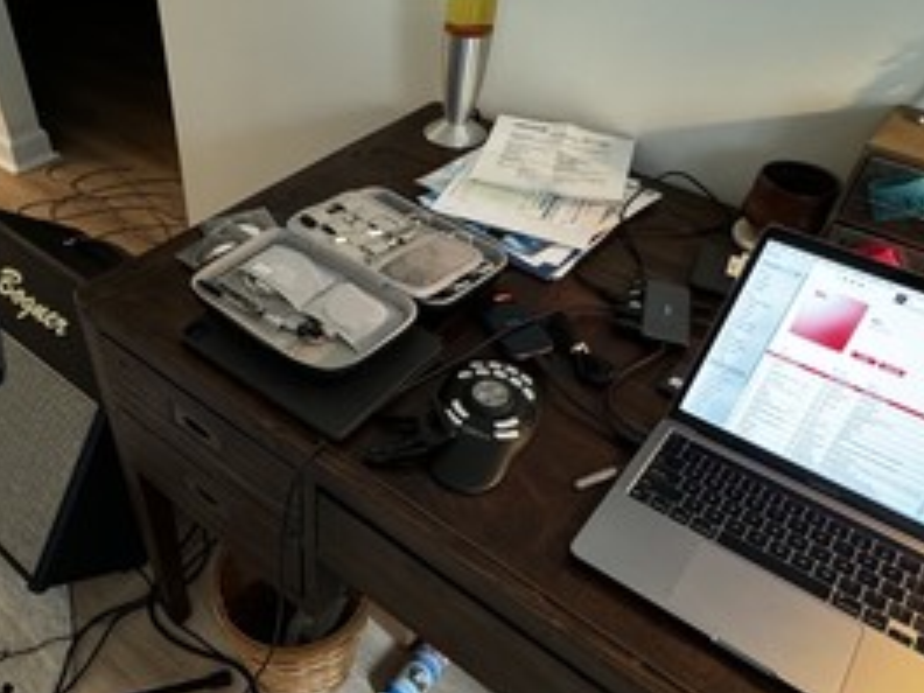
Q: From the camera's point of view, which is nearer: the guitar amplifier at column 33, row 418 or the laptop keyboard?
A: Should be the laptop keyboard.
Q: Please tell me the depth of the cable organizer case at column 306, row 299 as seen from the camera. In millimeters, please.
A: The depth is 790 millimeters.
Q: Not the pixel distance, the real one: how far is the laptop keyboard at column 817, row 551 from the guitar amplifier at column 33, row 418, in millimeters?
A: Roughly 882 millimeters.
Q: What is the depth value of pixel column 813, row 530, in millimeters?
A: It's roughly 669 millimeters from the lens.
